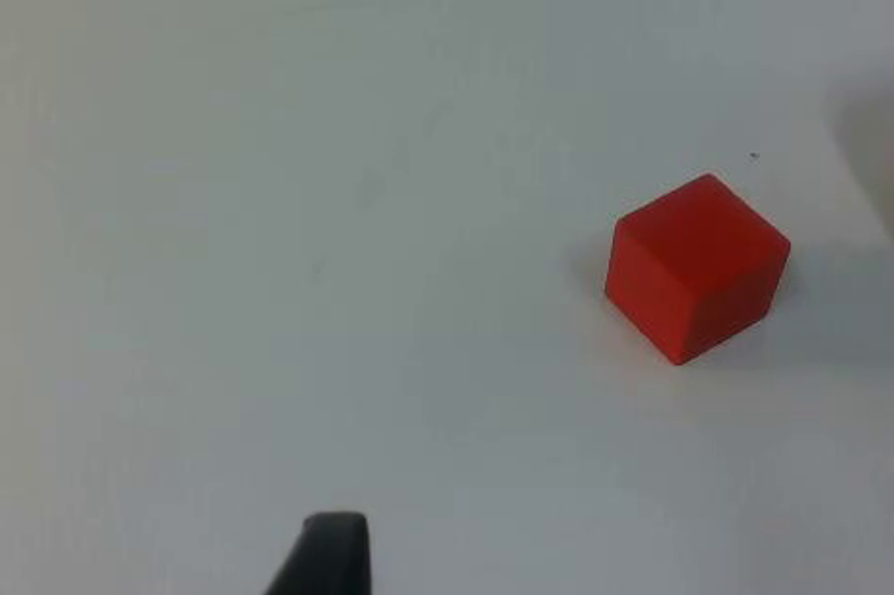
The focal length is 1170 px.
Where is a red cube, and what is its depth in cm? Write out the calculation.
Position in the image: (697, 266)
Opposite edges: (633, 325), (750, 208)
Size in pixels = √((750 - 633)² + (325 - 208)²) = 165 px
Physical size ≈ 6.6 cm
Distance from the camera = focal length × physical size / size in pixels = 1170 × 6.6 / 165 = 46.8 cm
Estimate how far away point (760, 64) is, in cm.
59.8
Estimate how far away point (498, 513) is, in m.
0.44
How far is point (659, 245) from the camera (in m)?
0.46
